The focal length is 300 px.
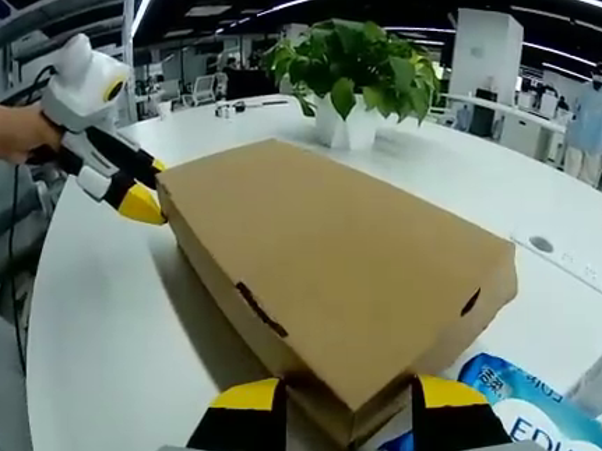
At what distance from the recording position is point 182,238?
21.6 centimetres

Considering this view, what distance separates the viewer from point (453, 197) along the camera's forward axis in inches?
16.67

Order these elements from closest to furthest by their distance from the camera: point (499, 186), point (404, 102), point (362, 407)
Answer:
point (362, 407) → point (499, 186) → point (404, 102)

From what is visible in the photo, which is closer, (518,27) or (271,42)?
(518,27)

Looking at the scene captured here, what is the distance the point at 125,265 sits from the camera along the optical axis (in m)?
0.30

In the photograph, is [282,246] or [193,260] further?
[193,260]

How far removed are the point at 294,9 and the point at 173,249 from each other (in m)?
7.03

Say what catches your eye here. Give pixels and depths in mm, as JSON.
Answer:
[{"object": "blue wipes pack", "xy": [556, 440], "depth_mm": 80}]

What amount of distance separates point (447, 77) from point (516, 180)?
18.107 feet

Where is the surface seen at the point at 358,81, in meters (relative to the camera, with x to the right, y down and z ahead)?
(0.099, -0.277, 0.507)

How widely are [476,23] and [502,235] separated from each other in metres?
5.88

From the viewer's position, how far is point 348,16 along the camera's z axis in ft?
17.06

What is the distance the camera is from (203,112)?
126.6 centimetres

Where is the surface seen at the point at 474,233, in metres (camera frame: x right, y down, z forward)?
(0.104, 0.004, 0.156)

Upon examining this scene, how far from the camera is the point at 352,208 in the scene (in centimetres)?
18.8

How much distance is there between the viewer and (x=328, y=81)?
52.1cm

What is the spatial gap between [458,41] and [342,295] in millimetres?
6106

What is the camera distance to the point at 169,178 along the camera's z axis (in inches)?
10.20
